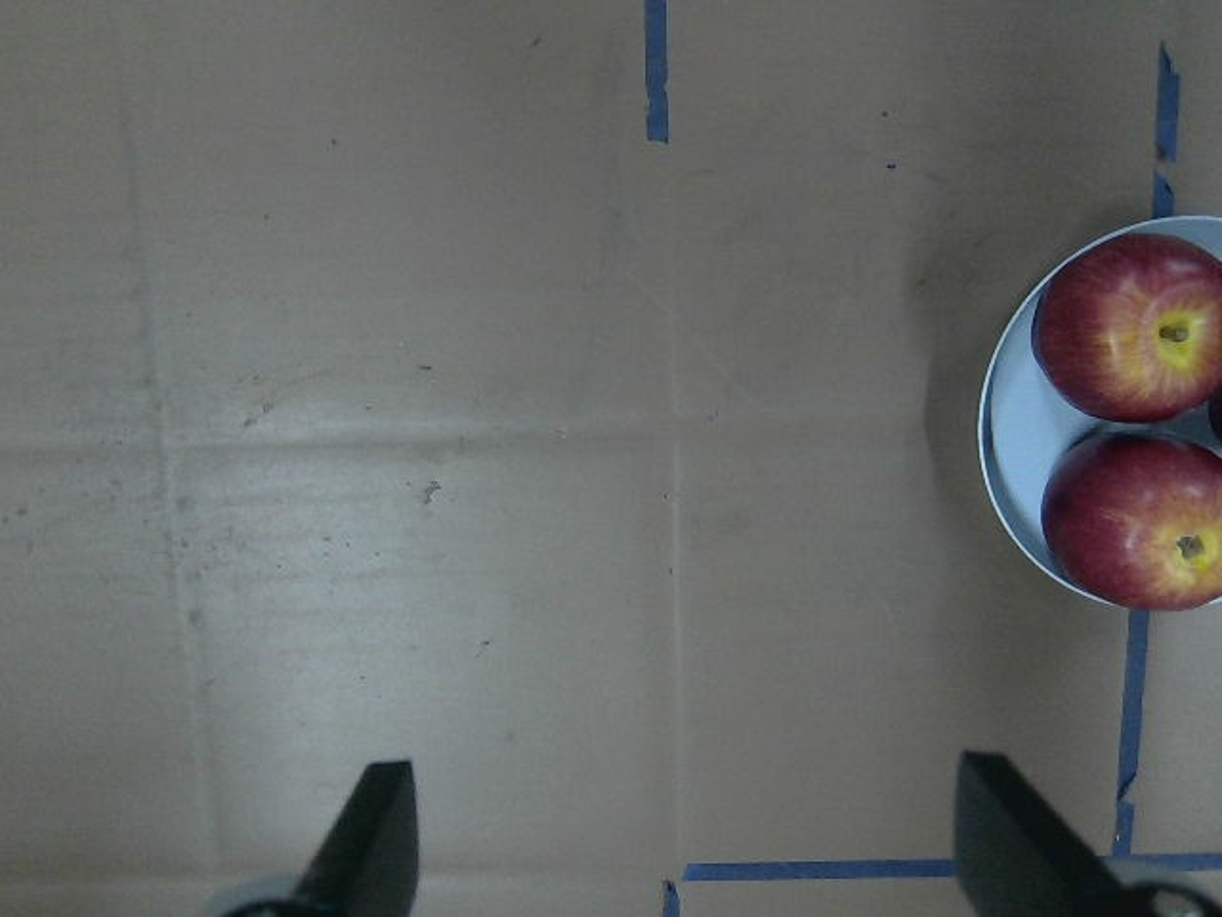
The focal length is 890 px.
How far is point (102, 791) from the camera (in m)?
0.461
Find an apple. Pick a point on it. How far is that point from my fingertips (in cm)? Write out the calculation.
Where the fingertips would meet: at (680, 780), depth ≈ 16.0 cm
Apple: at (1127, 339), depth ≈ 34.9 cm
Ahead = object depth - fingertip depth = 34.9 - 16.0 = 18.9 cm
Right of the fingertips ≈ 19.1 cm
Down from the fingertips ≈ -10.6 cm
Straight-line distance = √(ahead² + right² + down²) = √(18.9² + 19.1² + (-10.6)²) = 28.9 cm
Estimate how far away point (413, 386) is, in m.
0.426
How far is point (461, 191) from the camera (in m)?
0.411
